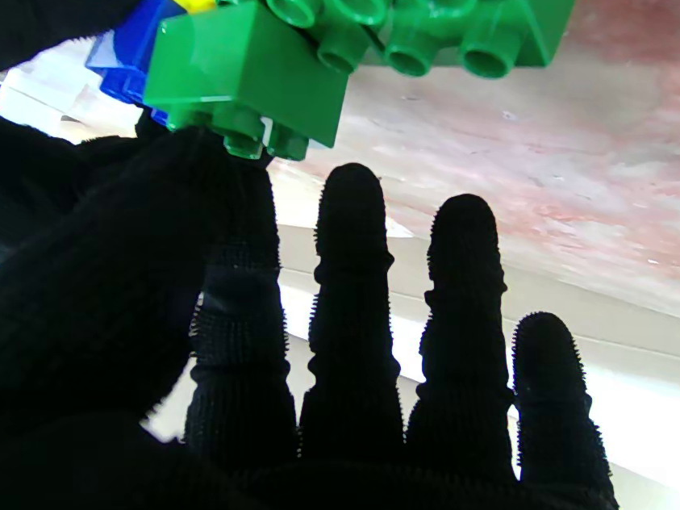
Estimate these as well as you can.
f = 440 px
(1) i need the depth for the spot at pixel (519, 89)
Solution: 12.6 centimeters.
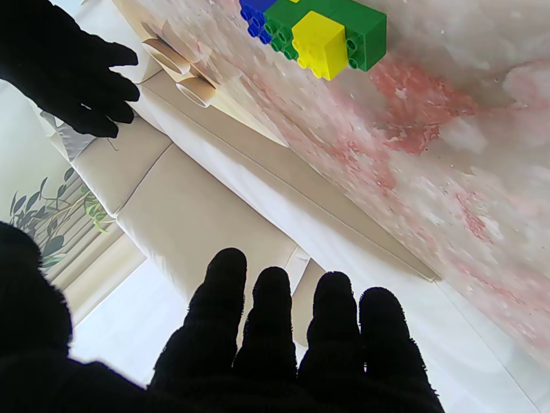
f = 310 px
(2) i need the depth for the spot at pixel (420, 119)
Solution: 25.5 centimeters.
